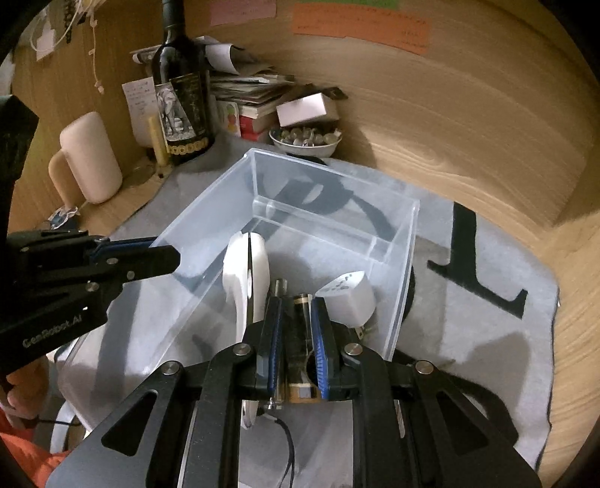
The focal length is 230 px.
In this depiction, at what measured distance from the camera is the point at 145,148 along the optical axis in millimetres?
370

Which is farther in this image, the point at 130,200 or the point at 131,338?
the point at 130,200

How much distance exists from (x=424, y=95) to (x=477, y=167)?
13.5 centimetres

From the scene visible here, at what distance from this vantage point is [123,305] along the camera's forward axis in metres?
0.176

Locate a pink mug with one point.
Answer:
(90, 157)

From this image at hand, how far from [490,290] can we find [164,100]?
17.90 inches

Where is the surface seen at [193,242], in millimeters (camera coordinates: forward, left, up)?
(175, 82, 6)

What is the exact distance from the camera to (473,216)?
0.864ft

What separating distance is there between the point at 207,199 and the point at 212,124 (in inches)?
7.20

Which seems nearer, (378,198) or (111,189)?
(378,198)

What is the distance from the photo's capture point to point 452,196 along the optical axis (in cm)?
31.0

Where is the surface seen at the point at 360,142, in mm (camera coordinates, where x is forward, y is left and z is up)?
(336, -107, 174)

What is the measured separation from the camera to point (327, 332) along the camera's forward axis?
88 millimetres

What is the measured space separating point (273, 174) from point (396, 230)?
0.127m

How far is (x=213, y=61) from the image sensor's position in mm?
219

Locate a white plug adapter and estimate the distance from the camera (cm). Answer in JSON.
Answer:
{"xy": [349, 296], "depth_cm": 14.5}

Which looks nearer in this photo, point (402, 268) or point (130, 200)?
point (402, 268)

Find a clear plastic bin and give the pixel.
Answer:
[338, 176]

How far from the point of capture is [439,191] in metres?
0.318

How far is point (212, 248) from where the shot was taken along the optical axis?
208 mm
